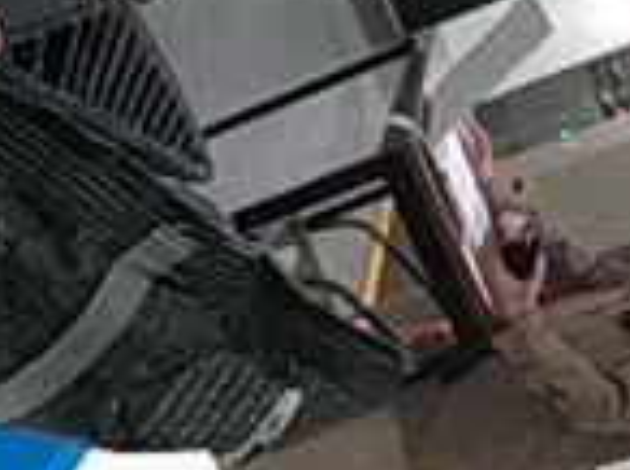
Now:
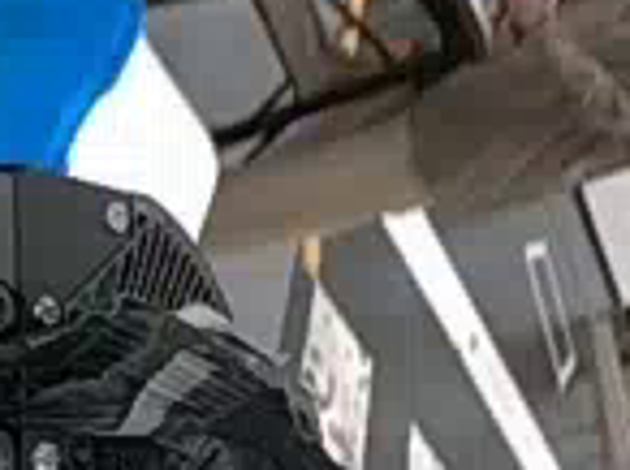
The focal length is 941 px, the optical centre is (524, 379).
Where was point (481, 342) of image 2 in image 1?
out of view
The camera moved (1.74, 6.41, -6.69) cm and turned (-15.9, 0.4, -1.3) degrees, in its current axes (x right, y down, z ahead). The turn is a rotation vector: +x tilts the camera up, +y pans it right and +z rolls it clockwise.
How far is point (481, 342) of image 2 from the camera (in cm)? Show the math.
Match in image 1: out of view, so can't triangulate
Estimated depth ≈ 502.4 cm
